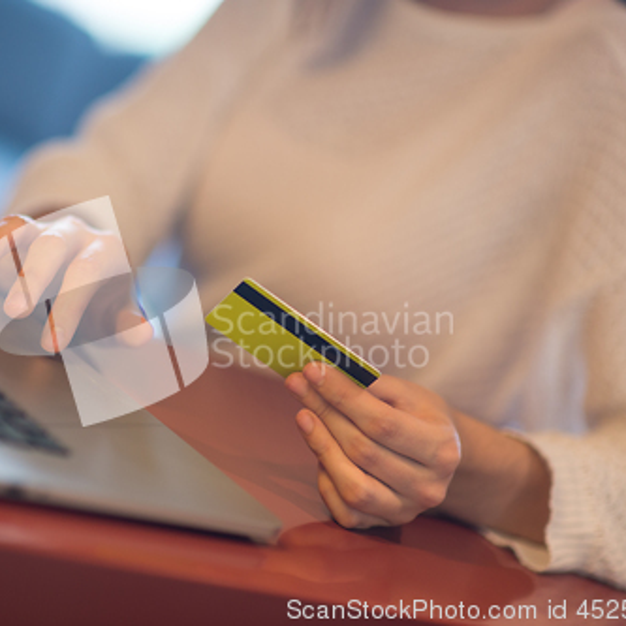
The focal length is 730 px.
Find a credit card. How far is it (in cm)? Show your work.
Location: (282, 335)
Opposite edges: (219, 303), (375, 378)
Apparent size = √((375 - 219)² + (378 - 303)²) = 173 px
Physical size ≈ 9.2 cm
Distance from the camera = focal length × physical size / apparent size = 730 × 9.2 / 173 = 38.8 cm
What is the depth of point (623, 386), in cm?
57.3
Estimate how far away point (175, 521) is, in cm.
31.2
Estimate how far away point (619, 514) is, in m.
0.482
